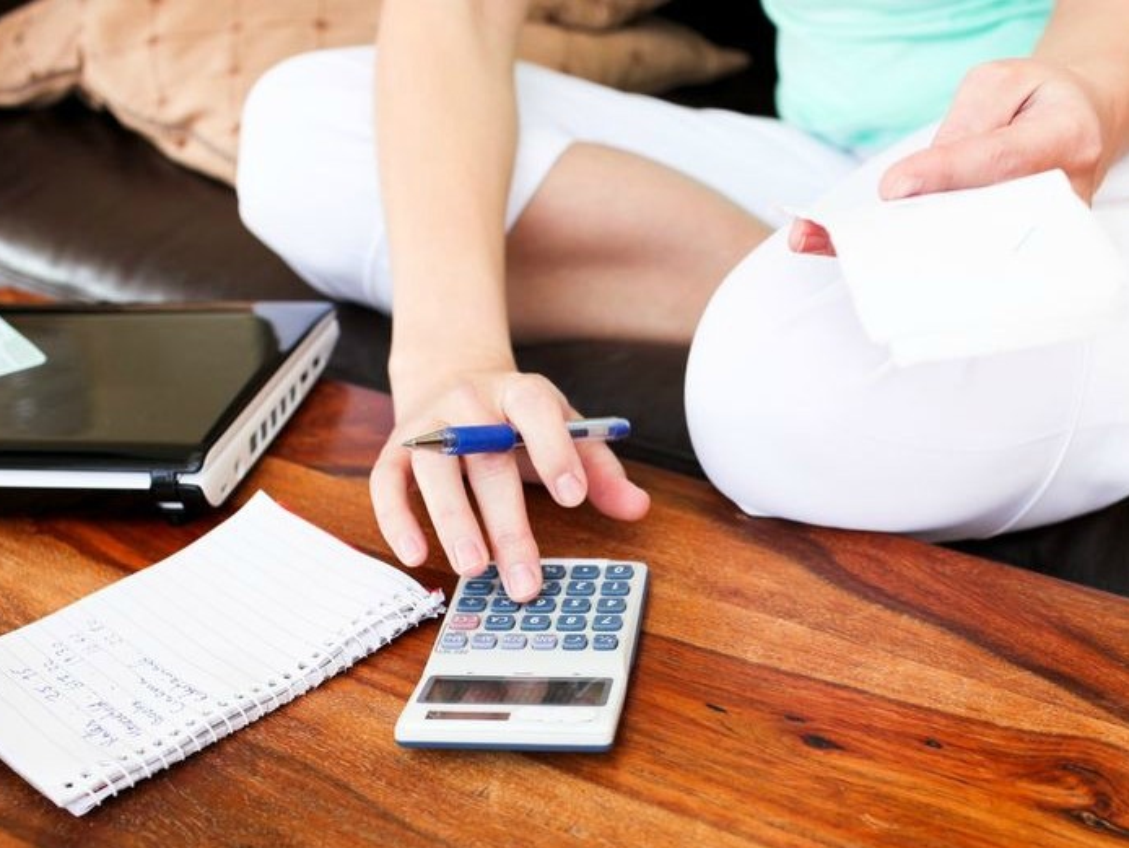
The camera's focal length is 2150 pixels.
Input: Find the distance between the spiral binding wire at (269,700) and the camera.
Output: 102.7 centimeters
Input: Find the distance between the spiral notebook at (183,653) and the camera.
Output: 106.0 centimeters
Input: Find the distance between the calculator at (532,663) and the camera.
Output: 102.8 centimeters
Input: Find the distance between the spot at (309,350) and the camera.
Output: 136.0 centimeters
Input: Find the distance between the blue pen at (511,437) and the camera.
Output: 112.1 centimeters
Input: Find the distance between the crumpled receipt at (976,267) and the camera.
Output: 97.6 centimeters
